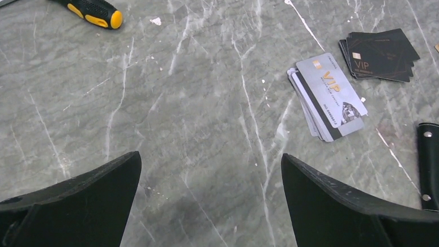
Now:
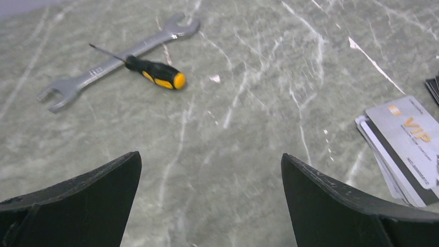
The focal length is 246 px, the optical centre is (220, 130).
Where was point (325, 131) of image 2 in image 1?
[263, 81]
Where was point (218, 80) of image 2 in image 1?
[159, 23]
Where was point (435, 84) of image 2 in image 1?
[346, 44]
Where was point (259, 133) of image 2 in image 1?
[204, 81]
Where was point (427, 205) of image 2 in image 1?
[334, 140]
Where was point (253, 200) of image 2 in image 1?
[202, 143]
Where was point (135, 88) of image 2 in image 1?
[58, 23]
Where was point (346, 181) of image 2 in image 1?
[279, 124]
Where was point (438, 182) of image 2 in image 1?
[342, 122]
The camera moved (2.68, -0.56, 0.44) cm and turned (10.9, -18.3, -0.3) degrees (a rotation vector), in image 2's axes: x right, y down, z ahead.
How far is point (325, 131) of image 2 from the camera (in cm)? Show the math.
Match in image 1: (263, 81)
Lens distortion: small
Without the rotation = (263, 81) rotated by (-10.9, 18.3, 0.3) degrees = (350, 126)
Parallax in x = 350 - 325 = 25 px
Pixels from centre = 350 - 220 = 130 px
Depth = (focal length · move right - pixels from centre · move ahead) / parallax = (246 · 2.68 - 130 · 0.44) / 25 = (659.28 - 57.2) / 25 = 602.08 / 25 = 24.1 cm
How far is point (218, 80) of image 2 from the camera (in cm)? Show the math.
Match in image 1: (159, 23)
Lens distortion: small
Without the rotation = (159, 23) rotated by (-10.9, 18.3, 0.3) degrees = (241, 77)
Parallax in x = 241 - 218 = 23 px
Pixels from centre = 241 - 220 = 21 px
Depth = (focal length · move right - pixels from centre · move ahead) / parallax = (246 · 2.68 - 21 · 0.44) / 23 = (659.28 - 9.24) / 23 = 650.04 / 23 = 28.3 cm
